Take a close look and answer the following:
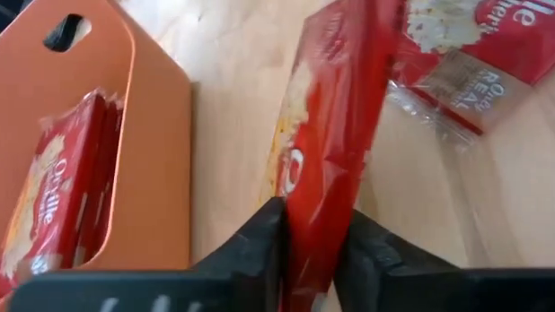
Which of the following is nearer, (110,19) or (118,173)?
(118,173)

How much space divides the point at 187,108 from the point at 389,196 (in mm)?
187

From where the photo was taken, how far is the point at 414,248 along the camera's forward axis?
0.065 m

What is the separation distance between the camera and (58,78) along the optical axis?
0.967 feet

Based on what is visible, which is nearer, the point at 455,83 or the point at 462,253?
the point at 462,253

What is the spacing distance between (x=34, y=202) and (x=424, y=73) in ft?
0.965

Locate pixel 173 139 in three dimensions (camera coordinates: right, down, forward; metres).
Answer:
(-0.082, -0.013, 0.230)

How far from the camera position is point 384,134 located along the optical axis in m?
0.174

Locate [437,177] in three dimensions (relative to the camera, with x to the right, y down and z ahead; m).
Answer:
(0.084, 0.011, 0.151)

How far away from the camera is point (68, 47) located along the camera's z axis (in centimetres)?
28.2

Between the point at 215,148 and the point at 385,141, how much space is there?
0.448ft

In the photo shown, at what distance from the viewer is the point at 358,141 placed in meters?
0.070

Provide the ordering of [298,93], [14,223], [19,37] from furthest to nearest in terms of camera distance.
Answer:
[19,37] > [14,223] > [298,93]

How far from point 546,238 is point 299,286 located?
0.116 m

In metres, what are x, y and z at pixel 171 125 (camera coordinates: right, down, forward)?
(-0.084, -0.024, 0.231)

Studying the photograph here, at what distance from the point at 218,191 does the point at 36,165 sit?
169mm

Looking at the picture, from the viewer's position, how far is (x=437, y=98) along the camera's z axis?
164 millimetres

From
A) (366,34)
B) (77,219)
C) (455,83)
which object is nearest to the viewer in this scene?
(366,34)

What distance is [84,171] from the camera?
0.214m

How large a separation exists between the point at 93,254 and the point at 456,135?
24.3 centimetres

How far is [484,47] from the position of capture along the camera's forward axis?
15.3 centimetres

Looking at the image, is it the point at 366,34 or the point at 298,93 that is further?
the point at 298,93

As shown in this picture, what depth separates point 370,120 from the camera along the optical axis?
0.070 metres
